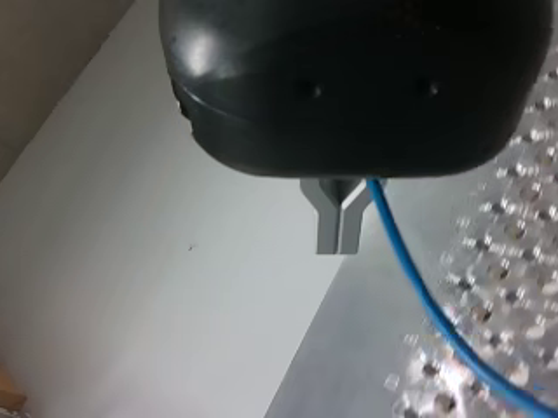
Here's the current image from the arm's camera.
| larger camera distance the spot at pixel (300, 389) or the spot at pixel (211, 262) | the spot at pixel (211, 262) |
